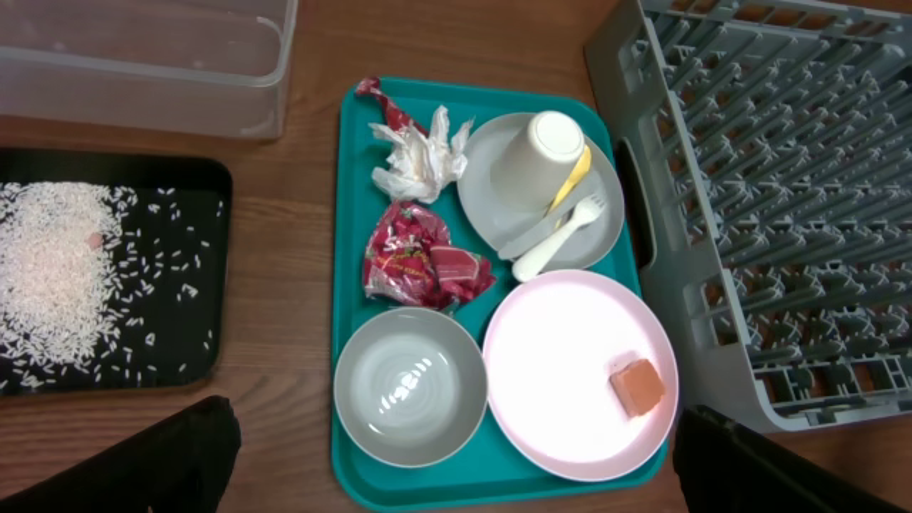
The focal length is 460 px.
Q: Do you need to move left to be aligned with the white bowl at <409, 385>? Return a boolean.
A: True
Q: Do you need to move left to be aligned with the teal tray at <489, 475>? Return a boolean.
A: False
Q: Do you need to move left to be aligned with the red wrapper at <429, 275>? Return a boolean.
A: True
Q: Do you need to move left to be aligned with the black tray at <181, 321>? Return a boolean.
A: True
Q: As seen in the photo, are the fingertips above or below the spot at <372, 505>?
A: Above.
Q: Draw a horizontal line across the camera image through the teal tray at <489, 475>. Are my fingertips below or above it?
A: Above.
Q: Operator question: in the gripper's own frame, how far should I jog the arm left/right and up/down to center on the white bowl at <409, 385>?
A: 1.6 in left, 7.8 in down.
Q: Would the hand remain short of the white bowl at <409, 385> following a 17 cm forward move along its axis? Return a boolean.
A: True
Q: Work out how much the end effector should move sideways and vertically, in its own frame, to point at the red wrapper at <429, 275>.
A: 1.0 in left, 4.9 in down.
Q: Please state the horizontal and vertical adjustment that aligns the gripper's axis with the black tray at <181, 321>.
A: 8.8 in left, 5.4 in down.
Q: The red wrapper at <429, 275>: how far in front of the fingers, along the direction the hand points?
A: 11.6 in.
